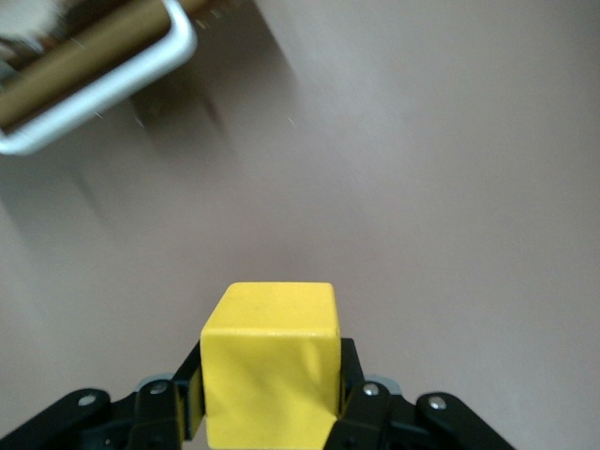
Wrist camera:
- What distance is pixel (574, 122) from the camera at?
- It's 37.7 cm away.
- The yellow block at (270, 361) — depth?
- 12.7 cm.
- What's the depth to pixel (112, 195)?
- 41.0 cm from the camera.
- Is pixel (290, 409) or is pixel (532, 243) the farther one from the camera?
- Pixel (532, 243) lies farther out.
- Relative to the camera, is pixel (161, 370) farther off than pixel (122, 67)? (Y/N)
- Y.
- what is distance of pixel (382, 366) to the camera
- Its depth is about 40.2 cm.
- What is the true 3D distance from the yellow block at (270, 361) to pixel (290, 409)?
- About 1.9 cm, straight-line.
- I want to know how far pixel (532, 243) is from pixel (382, 366).
- Just about 20.9 cm.
